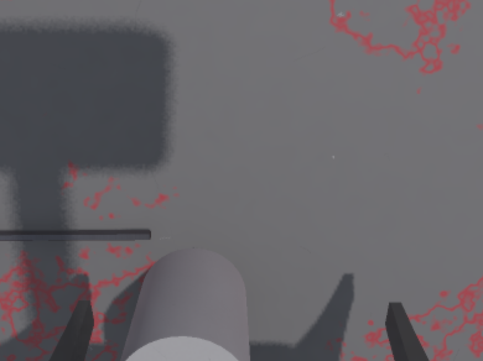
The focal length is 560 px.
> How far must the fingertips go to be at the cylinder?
2.5 cm
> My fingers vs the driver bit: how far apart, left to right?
left by 6.2 cm
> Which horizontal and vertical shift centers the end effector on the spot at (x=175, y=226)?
left by 2.0 cm and up by 0.6 cm
